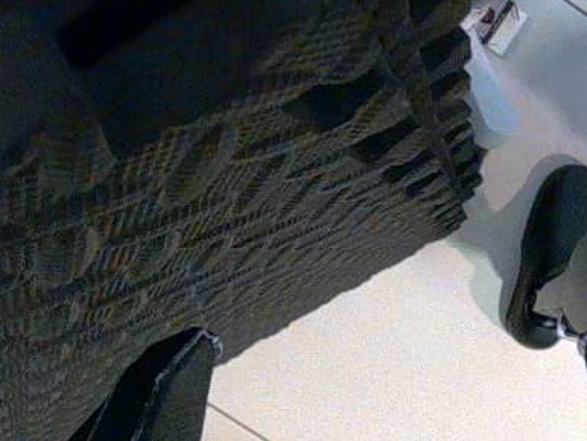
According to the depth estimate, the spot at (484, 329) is 639 mm from the camera.
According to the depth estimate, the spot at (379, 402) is 671 mm from the camera.
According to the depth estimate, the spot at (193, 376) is 104 mm from the camera.
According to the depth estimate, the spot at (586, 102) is 593 mm from the camera.
